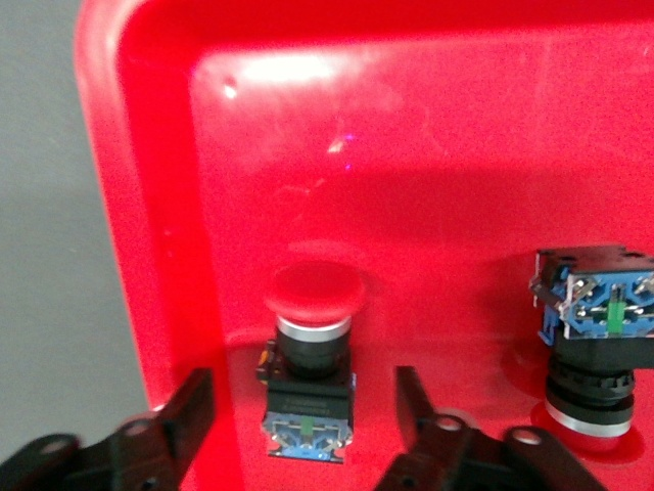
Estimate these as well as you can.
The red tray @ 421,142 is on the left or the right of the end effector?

right

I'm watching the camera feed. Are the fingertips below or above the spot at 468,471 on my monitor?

above

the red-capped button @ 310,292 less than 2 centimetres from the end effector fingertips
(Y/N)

N

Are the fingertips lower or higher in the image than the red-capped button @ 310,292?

lower

